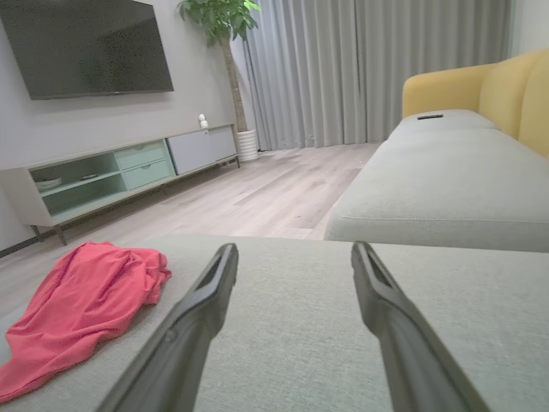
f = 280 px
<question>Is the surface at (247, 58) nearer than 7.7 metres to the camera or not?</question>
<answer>Yes.</answer>
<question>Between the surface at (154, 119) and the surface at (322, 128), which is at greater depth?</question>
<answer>The surface at (322, 128).</answer>
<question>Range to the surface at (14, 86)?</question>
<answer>1.8 metres.</answer>
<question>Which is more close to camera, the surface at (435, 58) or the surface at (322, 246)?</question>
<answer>The surface at (322, 246).</answer>
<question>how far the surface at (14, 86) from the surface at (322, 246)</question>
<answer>2.3 metres.</answer>
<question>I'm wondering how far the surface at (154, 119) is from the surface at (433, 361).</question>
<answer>3.0 metres.</answer>
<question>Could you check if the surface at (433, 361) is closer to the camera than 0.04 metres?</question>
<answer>No.</answer>
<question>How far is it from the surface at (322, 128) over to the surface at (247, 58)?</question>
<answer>1.4 metres.</answer>
